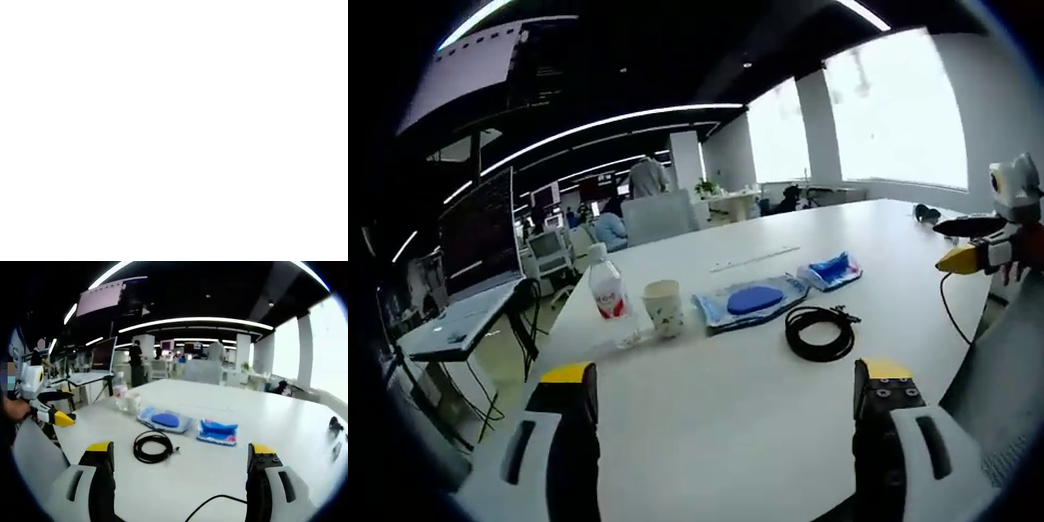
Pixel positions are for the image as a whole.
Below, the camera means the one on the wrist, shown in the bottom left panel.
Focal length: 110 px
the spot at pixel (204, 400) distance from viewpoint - 68.8 cm
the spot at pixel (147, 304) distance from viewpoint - 249.2 cm
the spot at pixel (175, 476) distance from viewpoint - 20.6 cm
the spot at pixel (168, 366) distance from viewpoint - 320.8 cm
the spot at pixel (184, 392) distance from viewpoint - 81.7 cm
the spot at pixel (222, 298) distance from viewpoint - 222.0 cm
